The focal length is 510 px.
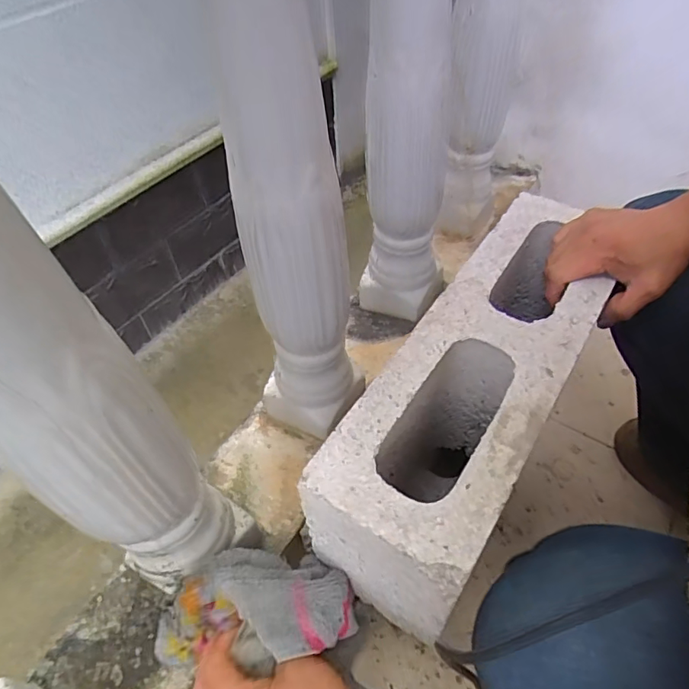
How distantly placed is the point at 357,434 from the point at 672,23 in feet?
2.413

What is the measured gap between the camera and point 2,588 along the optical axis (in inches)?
83.31

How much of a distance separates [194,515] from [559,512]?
1.685 feet

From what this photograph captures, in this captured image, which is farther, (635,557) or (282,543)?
(282,543)

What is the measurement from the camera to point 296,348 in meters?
0.508

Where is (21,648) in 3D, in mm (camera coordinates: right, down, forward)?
(-1318, 1240, 2092)

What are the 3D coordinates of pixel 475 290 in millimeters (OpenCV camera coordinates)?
(114, -47, 446)

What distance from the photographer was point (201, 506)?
0.428m

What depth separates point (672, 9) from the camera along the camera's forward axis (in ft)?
2.232

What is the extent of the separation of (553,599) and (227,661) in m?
0.230

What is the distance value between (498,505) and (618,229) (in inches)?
10.37

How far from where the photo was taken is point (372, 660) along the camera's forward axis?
1.981 feet

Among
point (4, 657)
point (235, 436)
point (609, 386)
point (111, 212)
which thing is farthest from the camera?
point (111, 212)

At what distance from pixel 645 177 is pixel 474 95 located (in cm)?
32.6

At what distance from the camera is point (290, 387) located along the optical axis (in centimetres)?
56.9

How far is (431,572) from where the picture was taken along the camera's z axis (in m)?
0.306

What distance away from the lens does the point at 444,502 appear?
323mm

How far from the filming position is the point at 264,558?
424 millimetres

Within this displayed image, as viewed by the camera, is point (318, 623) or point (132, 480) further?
point (318, 623)

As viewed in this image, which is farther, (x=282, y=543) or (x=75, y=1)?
(x=75, y=1)

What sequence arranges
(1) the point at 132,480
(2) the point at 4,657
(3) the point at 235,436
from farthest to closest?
(2) the point at 4,657
(3) the point at 235,436
(1) the point at 132,480

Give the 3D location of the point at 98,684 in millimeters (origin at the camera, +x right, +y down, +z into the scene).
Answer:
(-224, 309, 466)

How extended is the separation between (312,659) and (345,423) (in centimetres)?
16.9
